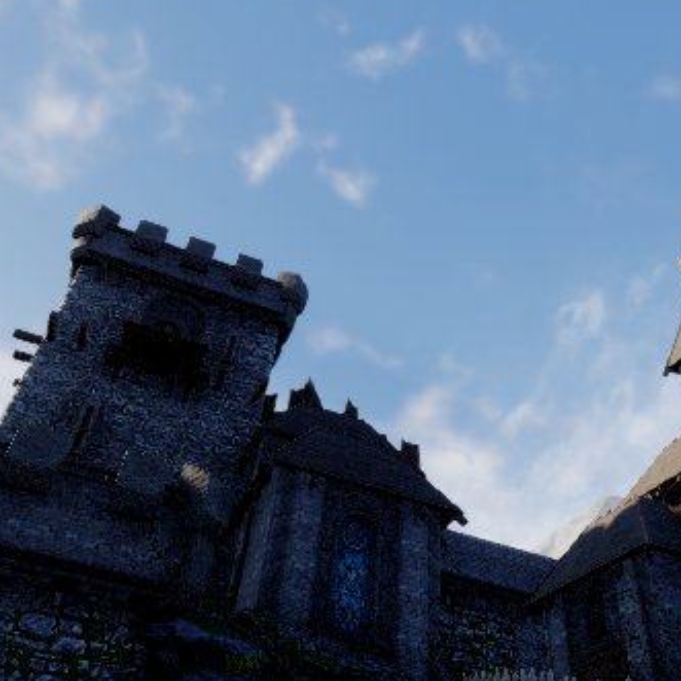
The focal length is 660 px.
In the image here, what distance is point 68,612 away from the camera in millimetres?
17198

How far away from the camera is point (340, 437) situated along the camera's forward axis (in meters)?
25.2

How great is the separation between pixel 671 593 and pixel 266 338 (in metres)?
20.0

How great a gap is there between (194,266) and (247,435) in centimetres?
916

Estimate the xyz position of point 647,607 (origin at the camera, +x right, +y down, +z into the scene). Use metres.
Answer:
(9.75, 8.54, 20.89)

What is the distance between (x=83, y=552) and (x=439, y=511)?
1163cm

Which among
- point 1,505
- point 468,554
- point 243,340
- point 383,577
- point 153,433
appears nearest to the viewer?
point 1,505

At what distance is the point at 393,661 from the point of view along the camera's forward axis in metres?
19.4

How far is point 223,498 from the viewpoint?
20237mm

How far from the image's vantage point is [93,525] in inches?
722

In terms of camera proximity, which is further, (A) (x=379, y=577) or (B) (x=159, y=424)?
(B) (x=159, y=424)

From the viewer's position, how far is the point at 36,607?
664 inches

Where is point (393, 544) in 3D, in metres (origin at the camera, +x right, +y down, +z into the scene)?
(1.76, 6.76, 21.76)

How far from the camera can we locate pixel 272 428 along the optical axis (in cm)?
2561

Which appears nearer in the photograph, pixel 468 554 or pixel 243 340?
pixel 243 340

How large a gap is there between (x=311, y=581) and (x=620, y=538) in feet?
37.3

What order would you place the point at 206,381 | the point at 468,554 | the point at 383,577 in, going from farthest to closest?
the point at 468,554, the point at 206,381, the point at 383,577

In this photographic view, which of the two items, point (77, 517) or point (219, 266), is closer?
point (77, 517)

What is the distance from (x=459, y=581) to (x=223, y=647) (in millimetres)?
21872

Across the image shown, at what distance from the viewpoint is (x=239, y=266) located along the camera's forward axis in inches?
1310

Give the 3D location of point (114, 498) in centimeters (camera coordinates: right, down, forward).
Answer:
(-640, 450, 1861)

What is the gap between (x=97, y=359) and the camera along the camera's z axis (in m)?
28.3

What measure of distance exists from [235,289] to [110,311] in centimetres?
615
